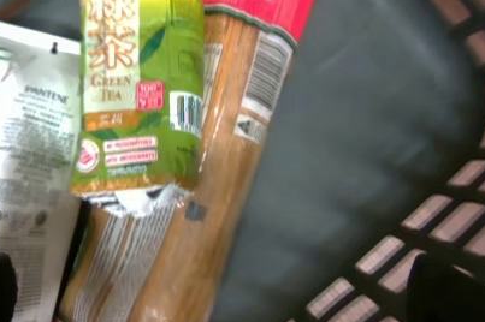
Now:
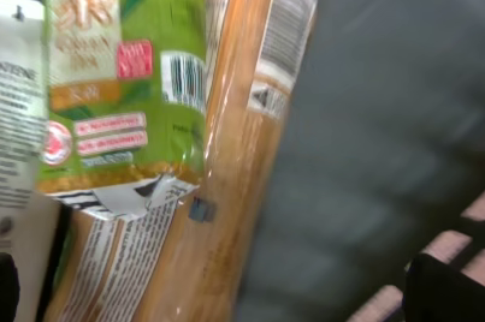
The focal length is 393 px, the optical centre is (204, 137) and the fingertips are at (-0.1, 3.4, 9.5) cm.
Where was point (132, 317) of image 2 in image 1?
[138, 293]
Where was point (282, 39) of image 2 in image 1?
[262, 81]
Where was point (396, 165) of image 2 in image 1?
[352, 182]
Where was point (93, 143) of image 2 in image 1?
[116, 157]
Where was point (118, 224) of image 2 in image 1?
[129, 220]
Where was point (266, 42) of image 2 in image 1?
[250, 84]
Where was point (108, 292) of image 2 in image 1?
[119, 273]
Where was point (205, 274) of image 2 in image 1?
[195, 262]
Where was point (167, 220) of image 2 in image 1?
[167, 219]
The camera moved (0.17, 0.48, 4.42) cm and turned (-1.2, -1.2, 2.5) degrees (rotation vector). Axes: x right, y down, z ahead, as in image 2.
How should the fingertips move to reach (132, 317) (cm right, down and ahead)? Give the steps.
Match in image 1: (138, 293)
Lens distortion: small
Corrected for the turn = (138, 293) rotated by (1.2, 1.2, -2.5) degrees = (154, 286)
Shift in y = 286 - 317 = -31 px
Pixels from centre = 286 - 137 = 149 px
Depth = (focal length * move down - pixels from centre * move ahead) / shift = (393 * 0.48 - 149 * 4.42) / (-31) = (188.64 - 658.58) / (-31) = -469.94 / (-31) = 15.2 cm
Right of the camera = (x - centre x) * depth / focal length = (132 - 204) * 15.2 / 393 = -2.8 cm
Down from the camera = (y - centre y) * depth / focal length = (317 - 137) * 15.2 / 393 = 7.0 cm
From the fingertips = (right, down, depth) - fingertips = (-2.8, 7.0, 15.2) - (-0.1, 3.4, 9.5) = (-2.7, 3.6, 5.7) cm
Would the fingertips close on that exact spot? no
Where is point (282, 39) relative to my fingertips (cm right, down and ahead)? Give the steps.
Match in image 1: (262, 81)
Lens distortion: small
Corrected for the turn = (262, 81) rotated by (1.2, 1.2, -2.5) degrees = (268, 70)
Shift in y = 70 - 39 = 31 px
Pixels from centre = 70 - 137 = -67 px
Depth = (focal length * move down - pixels from centre * move ahead) / shift = (393 * 0.48 - (-67) * 4.42) / 31 = (188.64 - (-296.14)) / 31 = 484.78 / 31 = 15.6 cm
Right of the camera = (x - centre x) * depth / focal length = (282 - 204) * 15.6 / 393 = 3.1 cm
Down from the camera = (y - centre y) * depth / focal length = (39 - 137) * 15.6 / 393 = -3.9 cm
From the fingertips = (right, down, depth) - fingertips = (3.1, -3.9, 15.6) - (-0.1, 3.4, 9.5) = (3.2, -7.3, 6.1) cm
Would the fingertips close on that exact spot? no
